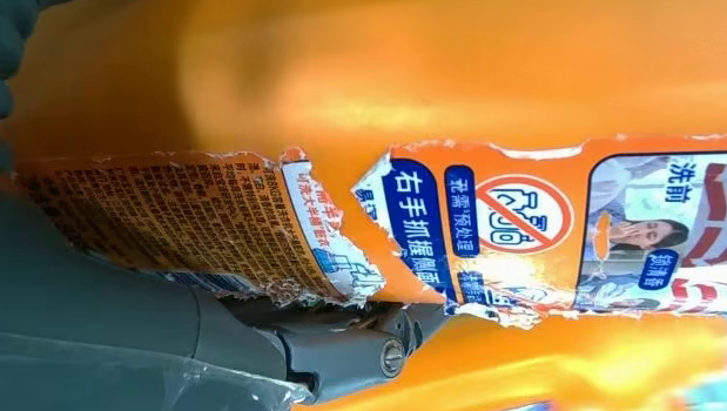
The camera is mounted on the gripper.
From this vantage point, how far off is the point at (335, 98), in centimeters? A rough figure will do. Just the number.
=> 9
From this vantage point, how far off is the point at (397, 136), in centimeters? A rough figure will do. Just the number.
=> 9
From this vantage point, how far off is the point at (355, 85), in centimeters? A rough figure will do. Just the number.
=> 9
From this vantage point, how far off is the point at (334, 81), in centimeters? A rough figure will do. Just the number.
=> 9
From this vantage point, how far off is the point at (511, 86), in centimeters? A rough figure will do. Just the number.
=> 8
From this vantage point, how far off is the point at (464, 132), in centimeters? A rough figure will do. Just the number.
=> 8
